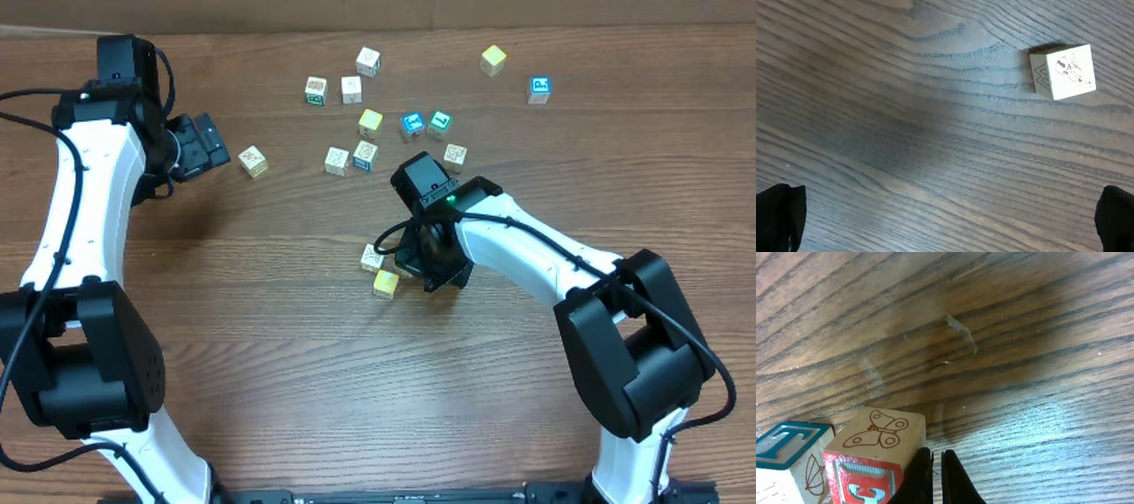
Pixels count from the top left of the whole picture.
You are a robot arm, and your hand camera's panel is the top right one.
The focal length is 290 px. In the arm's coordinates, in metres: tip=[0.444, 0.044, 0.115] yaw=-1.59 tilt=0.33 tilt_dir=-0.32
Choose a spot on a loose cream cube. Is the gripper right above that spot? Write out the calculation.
Loose cream cube: pixel (1062, 71)
Where the gripper would land: (921, 121)
Error right in the image ≈ 0.089 m
Error up in the image ≈ 0.039 m
Image right, in the arm's axes = (cos(yaw), sin(yaw)) = (cos(-1.59), sin(-1.59)) = (-0.019, -1.000)
Image up, in the arm's axes = (-sin(yaw), cos(yaw)) = (1.000, -0.019)
Move = error right × image right + error up × image up = 0.089 × (-0.019, -1.000) + 0.039 × (1.000, -0.019) = (0.037, -0.090) m
New position = tip + move = (0.444, 0.044) + (0.037, -0.090) = (0.481, -0.046) m
Length of the move = √(0.037² + (-0.090)²) = 0.097 m
Lined up (within 0.02 m)? 0.097 ≥ 0.02, so no
